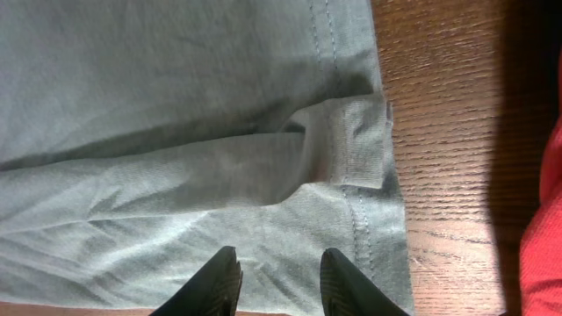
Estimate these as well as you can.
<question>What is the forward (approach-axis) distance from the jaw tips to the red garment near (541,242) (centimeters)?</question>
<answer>0.7 centimeters</answer>
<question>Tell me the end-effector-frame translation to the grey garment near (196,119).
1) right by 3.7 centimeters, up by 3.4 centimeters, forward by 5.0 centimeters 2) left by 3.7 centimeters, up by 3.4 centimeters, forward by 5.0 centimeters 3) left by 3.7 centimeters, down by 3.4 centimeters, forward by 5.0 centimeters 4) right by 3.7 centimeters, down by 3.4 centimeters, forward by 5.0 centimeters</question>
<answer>2</answer>
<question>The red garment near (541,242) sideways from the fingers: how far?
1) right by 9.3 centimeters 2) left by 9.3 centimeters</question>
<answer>1</answer>
